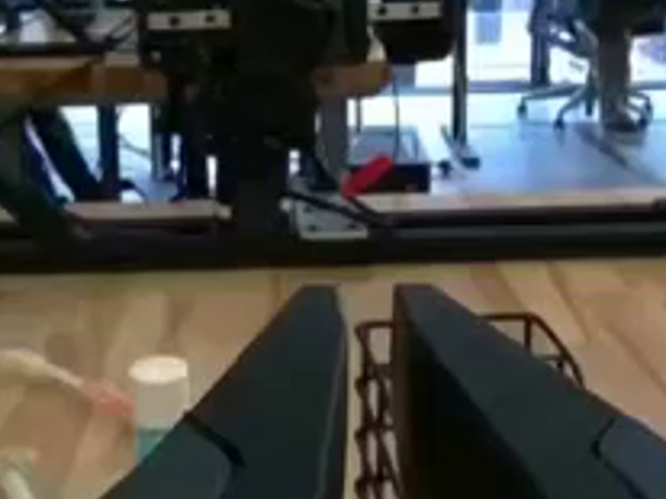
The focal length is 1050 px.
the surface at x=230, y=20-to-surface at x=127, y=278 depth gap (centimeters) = 17
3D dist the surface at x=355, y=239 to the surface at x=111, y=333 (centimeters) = 20
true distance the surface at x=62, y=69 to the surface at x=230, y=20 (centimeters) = 121
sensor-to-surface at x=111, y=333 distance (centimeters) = 66
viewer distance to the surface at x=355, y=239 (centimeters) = 78
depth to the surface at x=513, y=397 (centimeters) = 8
